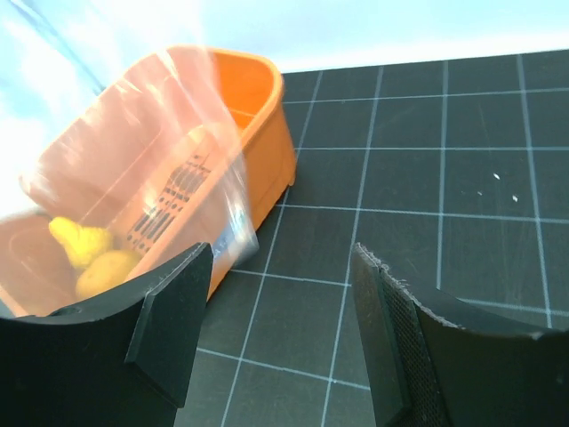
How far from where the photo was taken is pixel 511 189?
1.405 feet

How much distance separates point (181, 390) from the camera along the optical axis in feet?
0.353

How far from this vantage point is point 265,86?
452 mm

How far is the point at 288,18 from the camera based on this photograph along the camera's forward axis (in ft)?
1.993

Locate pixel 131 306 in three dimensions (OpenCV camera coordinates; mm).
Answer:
(-36, 22, 80)

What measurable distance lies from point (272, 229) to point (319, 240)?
0.071 meters

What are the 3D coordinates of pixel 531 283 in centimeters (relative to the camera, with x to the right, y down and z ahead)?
(26.3, 7.5, 36.9)

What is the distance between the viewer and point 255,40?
662 mm

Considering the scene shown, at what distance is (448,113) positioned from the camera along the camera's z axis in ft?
1.694

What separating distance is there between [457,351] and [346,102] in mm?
569

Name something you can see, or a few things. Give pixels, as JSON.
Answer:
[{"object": "bag", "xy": [134, 160]}]

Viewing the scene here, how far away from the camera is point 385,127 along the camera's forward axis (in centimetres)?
53.6

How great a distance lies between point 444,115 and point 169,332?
1.735 feet

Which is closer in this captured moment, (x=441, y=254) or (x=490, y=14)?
(x=441, y=254)

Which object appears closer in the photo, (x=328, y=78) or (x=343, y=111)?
(x=343, y=111)

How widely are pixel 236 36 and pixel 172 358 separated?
2.244 feet

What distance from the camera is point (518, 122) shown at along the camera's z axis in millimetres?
475

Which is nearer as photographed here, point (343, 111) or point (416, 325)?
point (416, 325)
